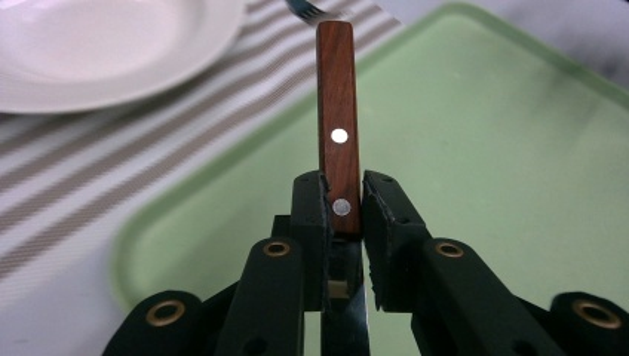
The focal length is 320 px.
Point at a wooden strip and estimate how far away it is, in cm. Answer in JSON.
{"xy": [338, 166], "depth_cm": 9.9}
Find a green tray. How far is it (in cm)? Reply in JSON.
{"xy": [494, 123], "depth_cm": 25.4}
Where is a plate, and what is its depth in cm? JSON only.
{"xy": [95, 54], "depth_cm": 22.8}
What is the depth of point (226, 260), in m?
0.173
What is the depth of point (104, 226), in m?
0.174
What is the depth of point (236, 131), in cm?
21.6
